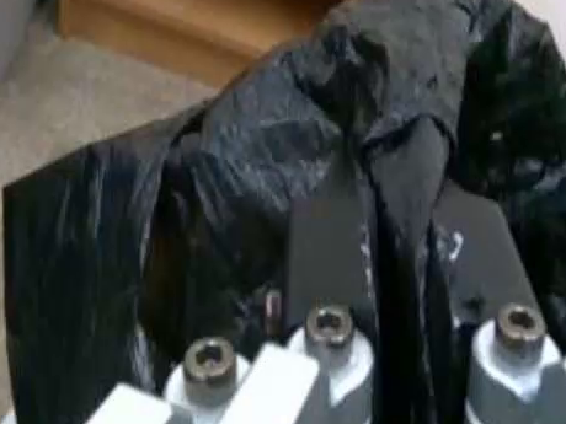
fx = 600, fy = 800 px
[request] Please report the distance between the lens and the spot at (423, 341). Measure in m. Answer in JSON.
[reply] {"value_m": 0.101}
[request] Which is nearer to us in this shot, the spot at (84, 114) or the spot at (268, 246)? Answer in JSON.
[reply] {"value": "spot at (268, 246)"}
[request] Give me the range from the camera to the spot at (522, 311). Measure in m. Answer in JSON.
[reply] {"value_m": 0.088}
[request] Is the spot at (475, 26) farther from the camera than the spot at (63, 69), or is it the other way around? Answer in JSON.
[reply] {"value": "spot at (63, 69)"}
